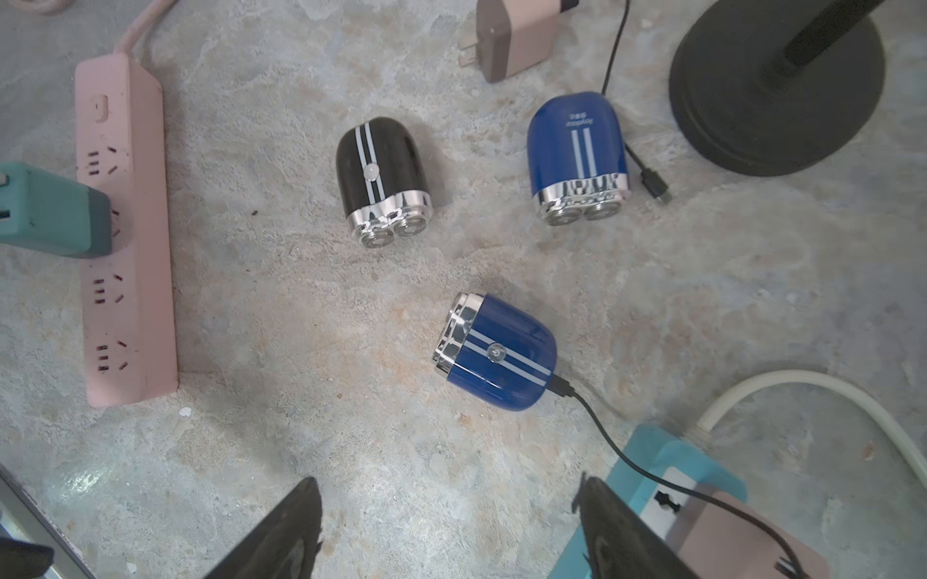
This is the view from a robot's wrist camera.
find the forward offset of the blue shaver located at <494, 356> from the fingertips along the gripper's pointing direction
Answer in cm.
9.3 cm
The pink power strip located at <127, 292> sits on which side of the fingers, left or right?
left
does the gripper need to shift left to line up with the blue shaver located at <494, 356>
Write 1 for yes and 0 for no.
0
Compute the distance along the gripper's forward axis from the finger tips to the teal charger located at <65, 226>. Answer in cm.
13.2 cm
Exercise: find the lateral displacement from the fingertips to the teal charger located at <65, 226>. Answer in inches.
left 9.2 in
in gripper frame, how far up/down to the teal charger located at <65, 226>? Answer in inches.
up 1.6 in
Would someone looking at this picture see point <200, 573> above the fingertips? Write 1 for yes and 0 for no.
0
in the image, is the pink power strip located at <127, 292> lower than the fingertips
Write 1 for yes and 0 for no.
0
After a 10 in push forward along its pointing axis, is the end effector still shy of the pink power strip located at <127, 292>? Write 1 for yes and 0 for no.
0
